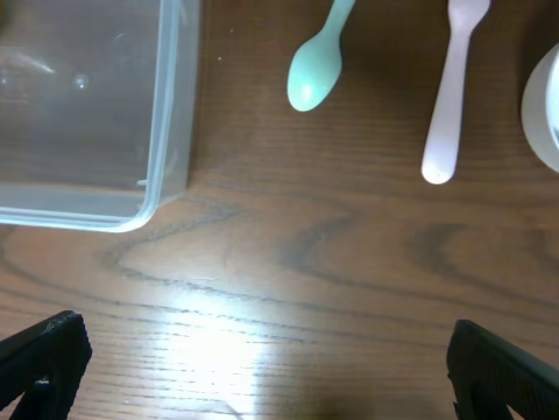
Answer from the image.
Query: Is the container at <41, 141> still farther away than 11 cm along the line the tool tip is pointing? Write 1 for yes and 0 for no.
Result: 1
